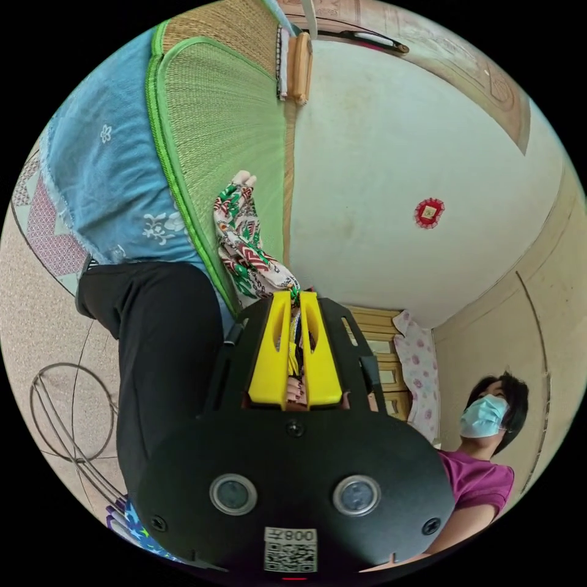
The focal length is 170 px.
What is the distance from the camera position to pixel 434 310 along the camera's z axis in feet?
8.595

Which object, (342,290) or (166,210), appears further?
(342,290)

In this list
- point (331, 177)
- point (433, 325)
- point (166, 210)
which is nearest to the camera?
point (166, 210)

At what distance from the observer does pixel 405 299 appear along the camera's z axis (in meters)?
2.489

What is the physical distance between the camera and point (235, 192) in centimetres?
37.8

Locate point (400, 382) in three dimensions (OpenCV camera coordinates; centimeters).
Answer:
(157.2, 126.9, 212.6)

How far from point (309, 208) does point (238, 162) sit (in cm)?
130.8

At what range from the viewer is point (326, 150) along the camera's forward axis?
1.061m

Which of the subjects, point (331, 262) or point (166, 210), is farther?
point (331, 262)

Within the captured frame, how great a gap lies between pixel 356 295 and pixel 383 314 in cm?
65.2

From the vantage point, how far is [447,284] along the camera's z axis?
2007mm

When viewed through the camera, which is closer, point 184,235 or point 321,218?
point 184,235

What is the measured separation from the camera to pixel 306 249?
2.008m

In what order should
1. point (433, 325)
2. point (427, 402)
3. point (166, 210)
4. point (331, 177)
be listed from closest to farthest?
point (166, 210)
point (331, 177)
point (427, 402)
point (433, 325)

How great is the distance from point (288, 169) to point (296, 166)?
9.87 inches

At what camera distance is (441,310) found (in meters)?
2.581

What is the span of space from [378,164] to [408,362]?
8.536 feet

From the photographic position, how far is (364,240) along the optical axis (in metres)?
1.765

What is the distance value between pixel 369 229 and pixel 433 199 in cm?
75.0

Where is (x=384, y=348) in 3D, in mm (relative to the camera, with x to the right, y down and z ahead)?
(1405, 787, 2439)

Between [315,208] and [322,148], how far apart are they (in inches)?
23.30

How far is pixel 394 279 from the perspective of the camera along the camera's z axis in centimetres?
217.2

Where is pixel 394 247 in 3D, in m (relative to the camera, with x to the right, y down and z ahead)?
(1.139, -0.591, 1.743)
